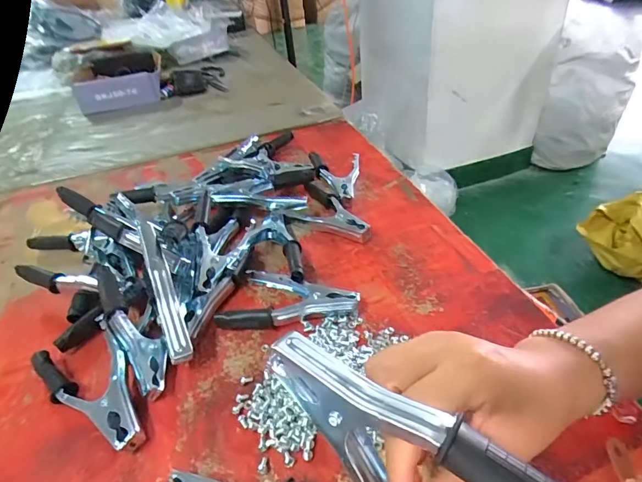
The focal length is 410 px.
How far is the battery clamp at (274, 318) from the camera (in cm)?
43.8
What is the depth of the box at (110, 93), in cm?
99.1
